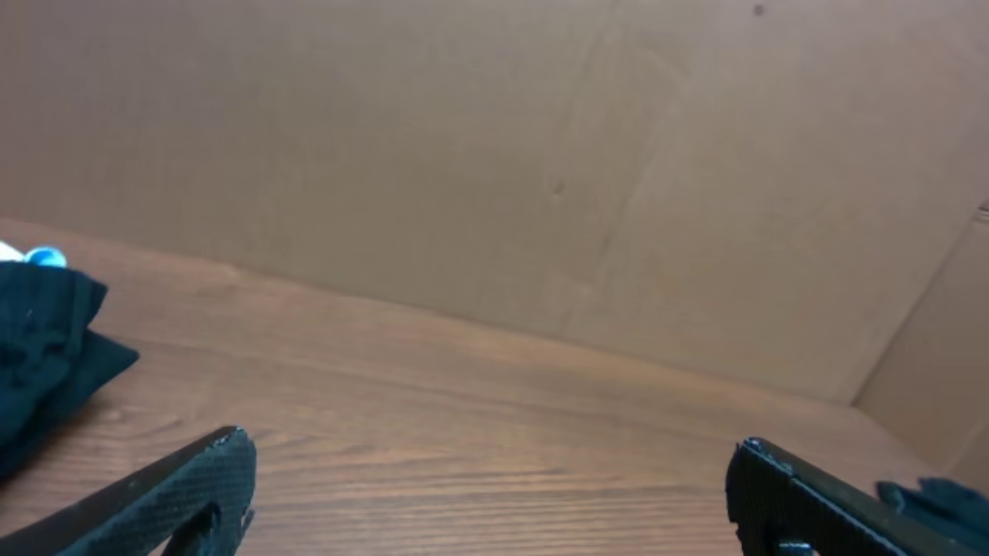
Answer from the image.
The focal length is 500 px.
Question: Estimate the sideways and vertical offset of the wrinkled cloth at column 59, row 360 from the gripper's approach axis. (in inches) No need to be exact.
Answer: It's 9 inches to the left and 3 inches down.

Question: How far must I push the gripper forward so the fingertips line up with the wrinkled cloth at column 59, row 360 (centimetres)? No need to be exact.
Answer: Around 15 centimetres to go.

